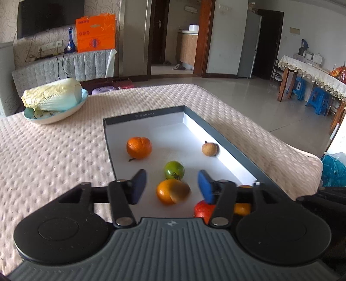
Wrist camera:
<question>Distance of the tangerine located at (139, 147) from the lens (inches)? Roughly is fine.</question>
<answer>I'd say 9 inches.</answer>
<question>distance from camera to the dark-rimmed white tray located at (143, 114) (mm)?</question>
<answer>Close to 307 millimetres.</answer>
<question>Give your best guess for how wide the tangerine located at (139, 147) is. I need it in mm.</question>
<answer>My estimate is 40 millimetres.</answer>
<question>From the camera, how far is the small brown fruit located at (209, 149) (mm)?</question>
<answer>I'd estimate 260 millimetres.</answer>
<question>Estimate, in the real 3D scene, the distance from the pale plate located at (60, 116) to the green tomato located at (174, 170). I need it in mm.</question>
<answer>Best guess: 296 millimetres.</answer>
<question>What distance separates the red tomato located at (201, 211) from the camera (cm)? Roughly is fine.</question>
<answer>It's 15 centimetres away.</answer>
